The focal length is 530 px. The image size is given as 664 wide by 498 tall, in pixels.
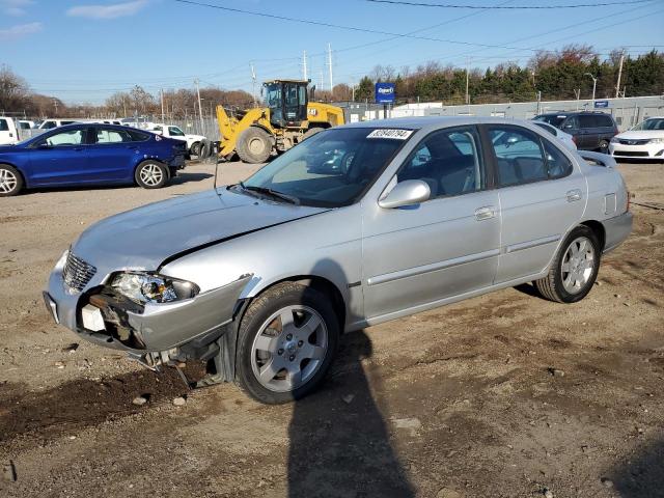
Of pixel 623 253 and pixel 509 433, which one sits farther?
pixel 623 253

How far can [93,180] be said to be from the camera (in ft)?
40.3

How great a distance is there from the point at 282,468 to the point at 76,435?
1.23 meters

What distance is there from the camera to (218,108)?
70.3ft

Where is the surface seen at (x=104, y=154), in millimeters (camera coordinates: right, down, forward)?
(-5228, -2179, 12258)

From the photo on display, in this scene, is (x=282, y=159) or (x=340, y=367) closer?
(x=340, y=367)

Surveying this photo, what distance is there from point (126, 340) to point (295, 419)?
3.50 ft

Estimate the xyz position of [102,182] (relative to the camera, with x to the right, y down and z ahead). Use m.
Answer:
(-5.35, -1.56, 12.43)

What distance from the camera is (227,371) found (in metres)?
3.08

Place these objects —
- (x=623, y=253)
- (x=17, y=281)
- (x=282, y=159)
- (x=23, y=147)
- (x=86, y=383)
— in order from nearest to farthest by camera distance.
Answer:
1. (x=86, y=383)
2. (x=282, y=159)
3. (x=17, y=281)
4. (x=623, y=253)
5. (x=23, y=147)

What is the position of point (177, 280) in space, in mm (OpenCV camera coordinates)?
(-824, 169, 2857)

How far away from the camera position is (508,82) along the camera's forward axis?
6650 centimetres

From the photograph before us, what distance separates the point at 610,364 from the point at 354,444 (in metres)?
2.09

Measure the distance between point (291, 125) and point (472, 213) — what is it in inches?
694

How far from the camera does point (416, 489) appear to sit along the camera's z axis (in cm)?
254

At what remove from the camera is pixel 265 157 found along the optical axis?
66.8 ft

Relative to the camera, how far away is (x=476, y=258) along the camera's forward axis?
399 cm

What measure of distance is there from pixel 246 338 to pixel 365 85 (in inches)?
3150

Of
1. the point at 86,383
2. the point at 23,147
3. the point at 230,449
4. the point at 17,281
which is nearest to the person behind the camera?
the point at 230,449

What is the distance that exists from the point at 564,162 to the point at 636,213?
5448 mm

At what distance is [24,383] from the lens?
3.57 metres

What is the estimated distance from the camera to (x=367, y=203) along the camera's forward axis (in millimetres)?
3475

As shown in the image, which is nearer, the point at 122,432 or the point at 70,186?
the point at 122,432
